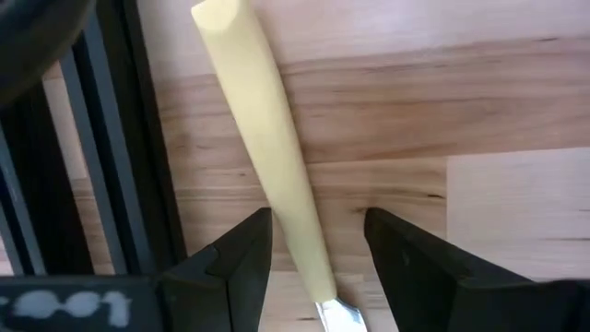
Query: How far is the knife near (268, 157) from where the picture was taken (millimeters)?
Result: 100
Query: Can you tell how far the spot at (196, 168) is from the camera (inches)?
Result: 4.7
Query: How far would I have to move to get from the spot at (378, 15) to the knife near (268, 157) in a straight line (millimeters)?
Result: 56
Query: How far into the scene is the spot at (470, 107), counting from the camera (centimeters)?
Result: 9.3
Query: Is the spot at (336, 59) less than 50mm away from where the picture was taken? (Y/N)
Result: N.
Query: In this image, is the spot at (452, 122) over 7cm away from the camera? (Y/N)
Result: Y.
